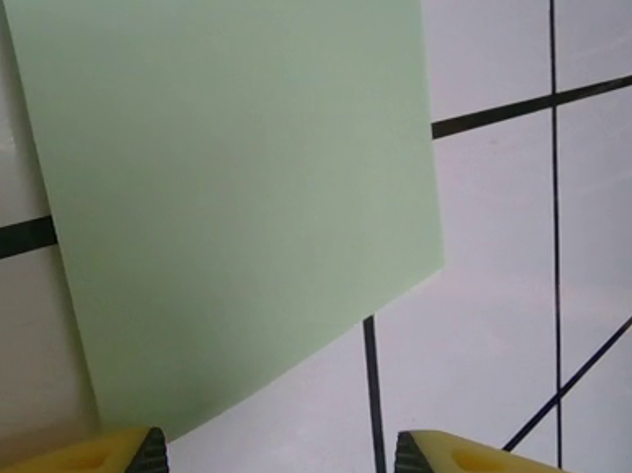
Tell me if the spot at pixel (421,139) is nearer to the camera than 70 millimeters.
Answer: No
So is the spot at pixel (369,405) further from the camera than 300 millimeters, would you say?
Answer: No
How much distance separates the camera from the spot at pixel (143,354)?
Answer: Around 98 millimeters
Check whether the distance from the camera to the spot at pixel (221,205) is below 60 millimeters.
Answer: No
